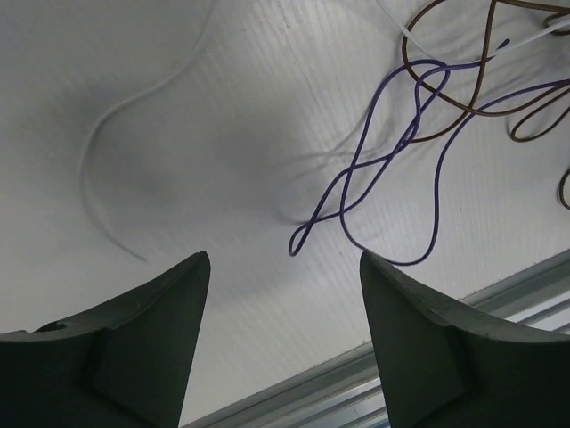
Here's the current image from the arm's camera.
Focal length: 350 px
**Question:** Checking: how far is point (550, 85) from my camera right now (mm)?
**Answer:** around 169 millimetres

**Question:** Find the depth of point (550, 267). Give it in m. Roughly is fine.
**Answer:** around 0.24 metres

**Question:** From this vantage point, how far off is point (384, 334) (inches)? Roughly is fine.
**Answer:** around 4 inches

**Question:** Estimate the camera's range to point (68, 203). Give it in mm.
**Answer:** around 162 millimetres

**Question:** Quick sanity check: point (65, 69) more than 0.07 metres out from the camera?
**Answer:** yes

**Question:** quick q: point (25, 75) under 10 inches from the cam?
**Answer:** yes

